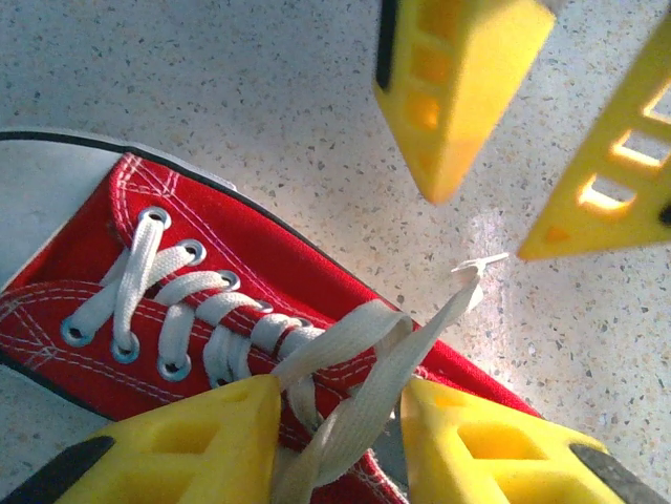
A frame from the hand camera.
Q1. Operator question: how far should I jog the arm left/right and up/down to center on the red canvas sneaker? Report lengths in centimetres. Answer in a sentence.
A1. To face the red canvas sneaker head-on, the hand should translate 6cm to the left and 1cm up.

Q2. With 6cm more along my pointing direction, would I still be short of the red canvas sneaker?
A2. Nope

